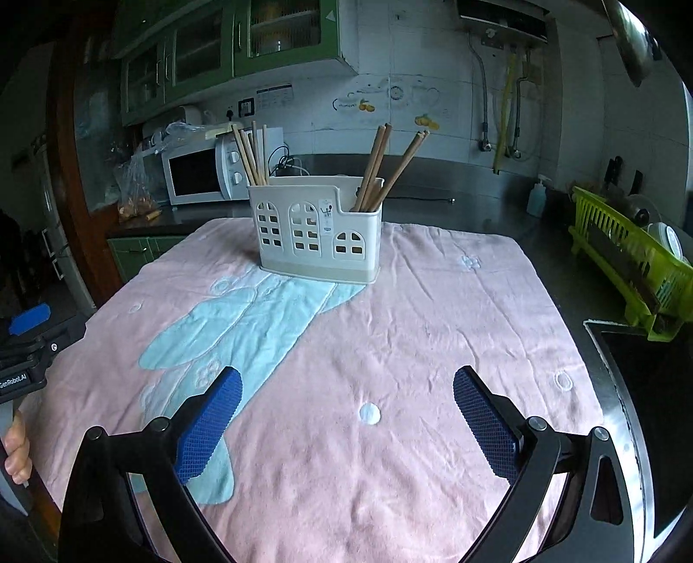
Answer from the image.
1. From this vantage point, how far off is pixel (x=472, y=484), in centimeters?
15.5 centimeters.
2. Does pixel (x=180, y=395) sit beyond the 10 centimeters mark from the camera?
Yes.
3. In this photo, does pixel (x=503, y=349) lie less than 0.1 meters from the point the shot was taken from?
No.
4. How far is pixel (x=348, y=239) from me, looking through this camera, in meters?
0.352 meters.
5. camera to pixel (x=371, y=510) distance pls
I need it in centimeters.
14.9 centimeters.
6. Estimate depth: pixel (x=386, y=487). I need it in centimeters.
16.4 centimeters.
